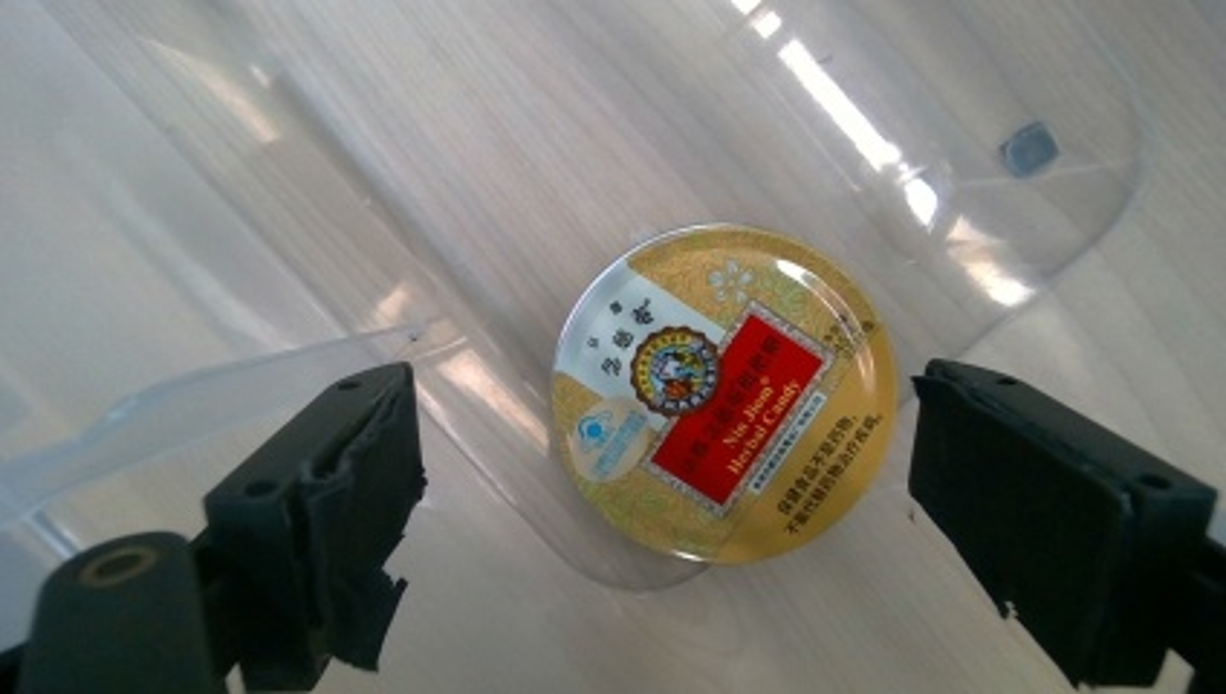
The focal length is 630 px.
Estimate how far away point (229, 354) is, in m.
0.154
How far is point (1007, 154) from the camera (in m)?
0.145
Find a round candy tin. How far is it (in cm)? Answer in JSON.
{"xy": [727, 383], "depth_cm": 12.5}
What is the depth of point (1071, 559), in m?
0.064
